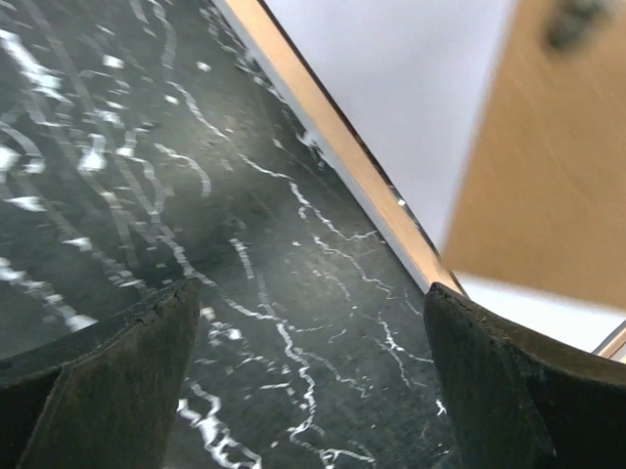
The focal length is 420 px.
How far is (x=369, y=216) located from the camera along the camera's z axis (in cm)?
27.8

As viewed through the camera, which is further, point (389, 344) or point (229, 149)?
point (389, 344)

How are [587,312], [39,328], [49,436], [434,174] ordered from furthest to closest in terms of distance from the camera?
[587,312]
[434,174]
[39,328]
[49,436]

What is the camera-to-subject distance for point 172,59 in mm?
241

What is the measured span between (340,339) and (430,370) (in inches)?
2.93

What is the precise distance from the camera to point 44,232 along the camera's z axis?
0.234 meters

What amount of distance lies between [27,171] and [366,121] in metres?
0.197

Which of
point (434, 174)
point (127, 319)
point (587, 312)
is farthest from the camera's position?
point (587, 312)

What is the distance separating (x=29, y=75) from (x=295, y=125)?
14.6 centimetres

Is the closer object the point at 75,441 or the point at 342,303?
the point at 75,441

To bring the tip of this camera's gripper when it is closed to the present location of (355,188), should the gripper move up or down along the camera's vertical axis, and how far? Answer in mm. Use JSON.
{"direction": "up", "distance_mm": 49}

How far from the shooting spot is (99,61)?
0.760ft

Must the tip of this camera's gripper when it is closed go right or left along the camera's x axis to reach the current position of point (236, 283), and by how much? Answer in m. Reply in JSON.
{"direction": "left", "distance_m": 0.046}

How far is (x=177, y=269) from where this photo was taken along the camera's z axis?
0.253 metres

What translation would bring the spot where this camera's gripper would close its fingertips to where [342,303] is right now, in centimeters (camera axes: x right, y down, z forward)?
(2.1, 2.6, 13.1)

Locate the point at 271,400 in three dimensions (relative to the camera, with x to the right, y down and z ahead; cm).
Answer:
(-2.7, 10.8, 27.5)

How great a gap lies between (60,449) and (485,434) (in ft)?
0.283

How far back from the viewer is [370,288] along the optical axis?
0.932 ft

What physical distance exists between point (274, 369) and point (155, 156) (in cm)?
15.1

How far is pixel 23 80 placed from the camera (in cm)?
22.4

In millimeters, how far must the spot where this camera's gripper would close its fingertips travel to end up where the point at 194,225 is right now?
127

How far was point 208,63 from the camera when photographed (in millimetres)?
245

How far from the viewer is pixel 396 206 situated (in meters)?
0.276

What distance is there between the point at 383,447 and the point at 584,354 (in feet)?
0.826

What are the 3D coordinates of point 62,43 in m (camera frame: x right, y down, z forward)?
(-0.135, -0.103, 0.227)

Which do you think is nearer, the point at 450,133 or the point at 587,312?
the point at 450,133

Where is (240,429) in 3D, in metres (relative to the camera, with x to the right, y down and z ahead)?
(-0.047, 0.127, 0.272)
